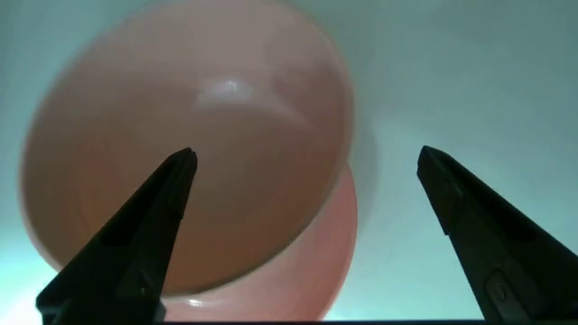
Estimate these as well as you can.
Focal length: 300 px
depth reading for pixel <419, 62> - 18.8 cm
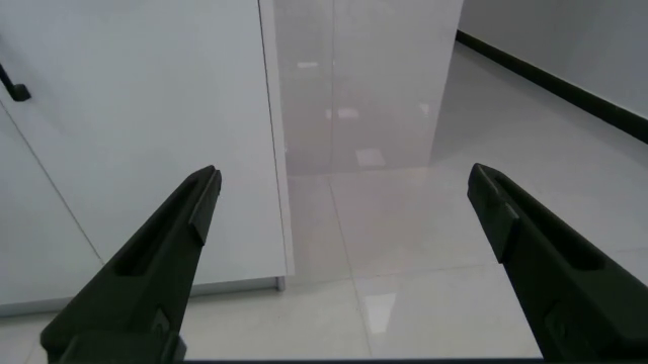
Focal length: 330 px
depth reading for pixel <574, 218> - 104.9 cm
